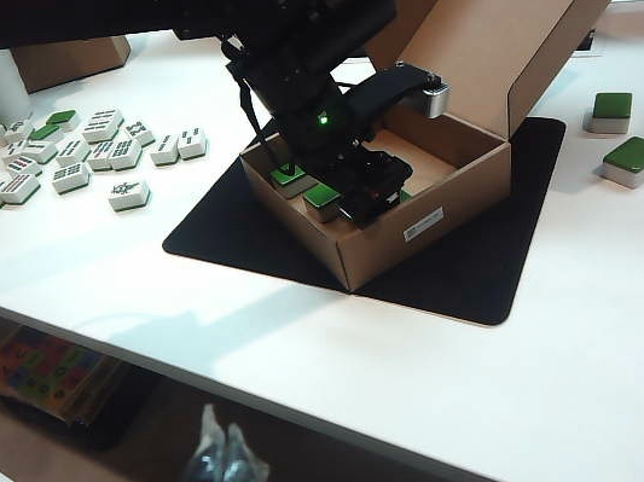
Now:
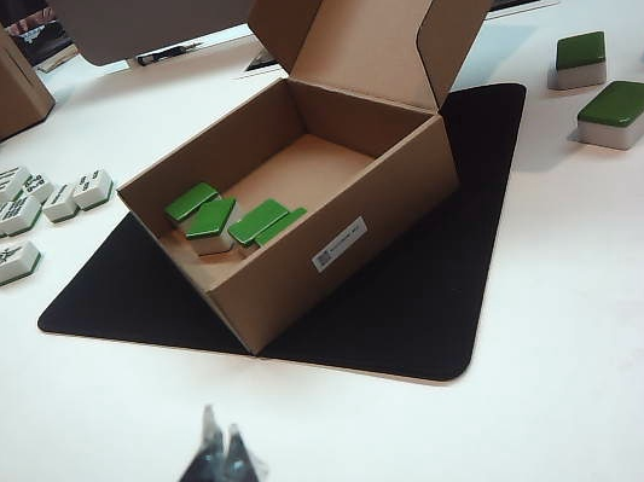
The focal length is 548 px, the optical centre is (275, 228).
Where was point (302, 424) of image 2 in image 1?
[389, 340]
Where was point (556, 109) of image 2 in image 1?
[586, 147]
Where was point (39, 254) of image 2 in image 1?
[149, 190]
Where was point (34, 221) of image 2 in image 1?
[137, 161]
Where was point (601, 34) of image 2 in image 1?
[630, 95]
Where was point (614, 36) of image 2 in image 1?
[638, 98]
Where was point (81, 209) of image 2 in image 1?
[181, 158]
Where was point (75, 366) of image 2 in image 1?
[202, 282]
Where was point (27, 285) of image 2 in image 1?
[142, 214]
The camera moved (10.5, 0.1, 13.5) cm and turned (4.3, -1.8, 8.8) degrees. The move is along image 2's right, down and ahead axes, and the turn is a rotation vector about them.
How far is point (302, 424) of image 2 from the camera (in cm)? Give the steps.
In image 1: (389, 340)
Lens distortion: small
With the camera's turn undone = (389, 340) rotated by (-4.3, 1.8, -8.8) degrees = (429, 364)
Shift in x = 429 − 302 = 127 px
Pixels from centre = 429 − 275 = 154 px
Depth = (focal length × move right − pixels from centre × move ahead) / shift = (548 × 10.5 − 154 × 13.5) / 127 = (5754 − 2079) / 127 = 3675 / 127 = 28.9 cm
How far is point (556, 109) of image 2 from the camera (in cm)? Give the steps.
In image 1: (586, 147)
Lens distortion: small
With the camera's turn undone = (586, 147) rotated by (-4.3, 1.8, -8.8) degrees = (592, 139)
Shift in x = 592 − 556 = 36 px
Pixels from centre = 592 − 275 = 317 px
Depth = (focal length × move right − pixels from centre × move ahead) / shift = (548 × 10.5 − 317 × 13.5) / 36 = (5754 − 4279.5) / 36 = 1474.5 / 36 = 41.0 cm
